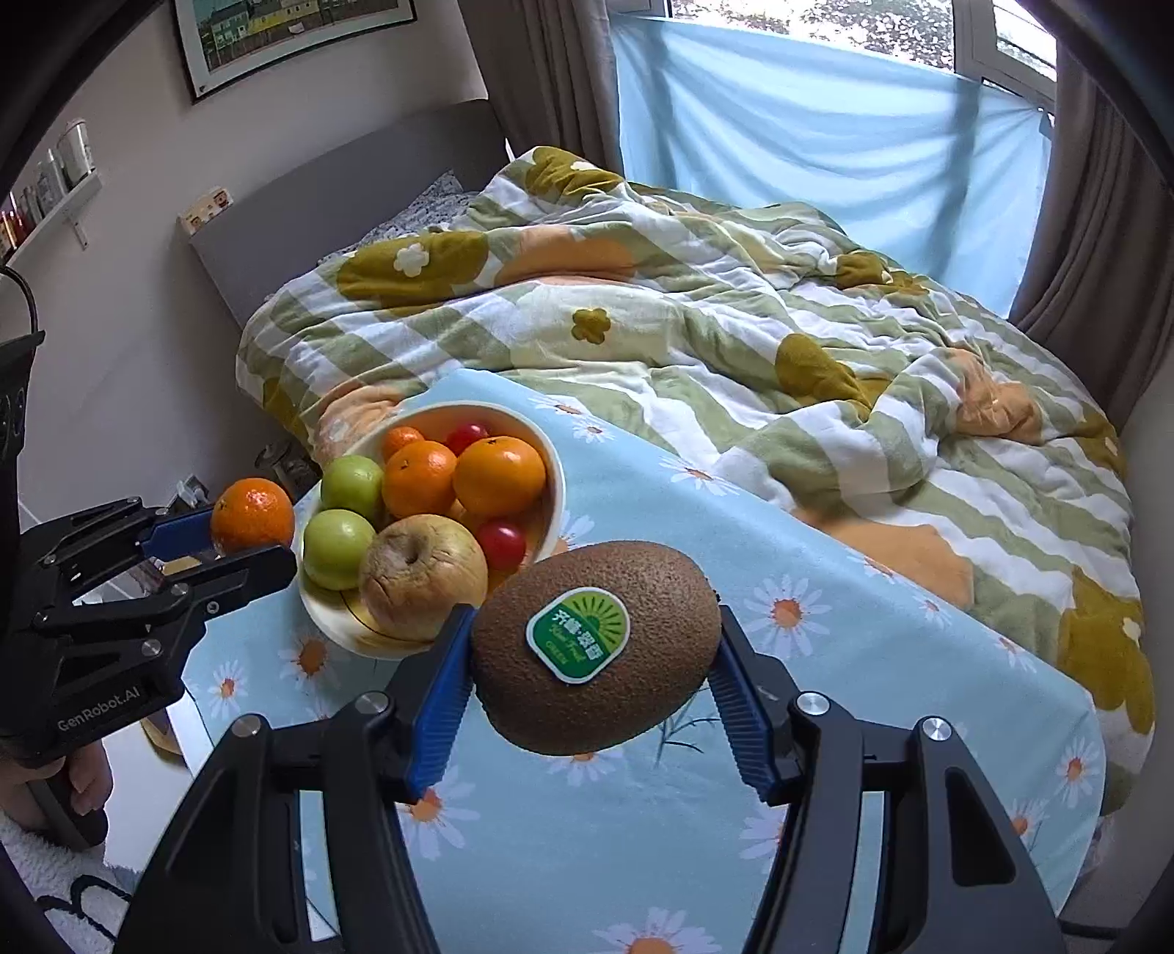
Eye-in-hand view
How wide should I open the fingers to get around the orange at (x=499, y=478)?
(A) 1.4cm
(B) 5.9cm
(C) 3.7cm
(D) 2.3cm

(B) 5.9cm

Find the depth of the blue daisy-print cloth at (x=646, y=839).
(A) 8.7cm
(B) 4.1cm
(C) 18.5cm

(C) 18.5cm

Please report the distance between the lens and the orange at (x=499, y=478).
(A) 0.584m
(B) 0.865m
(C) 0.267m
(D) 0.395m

(C) 0.267m

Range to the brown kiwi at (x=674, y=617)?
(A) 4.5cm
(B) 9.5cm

(B) 9.5cm

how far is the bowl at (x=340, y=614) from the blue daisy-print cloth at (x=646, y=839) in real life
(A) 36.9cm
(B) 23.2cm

(B) 23.2cm

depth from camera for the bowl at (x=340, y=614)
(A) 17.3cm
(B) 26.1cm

(B) 26.1cm

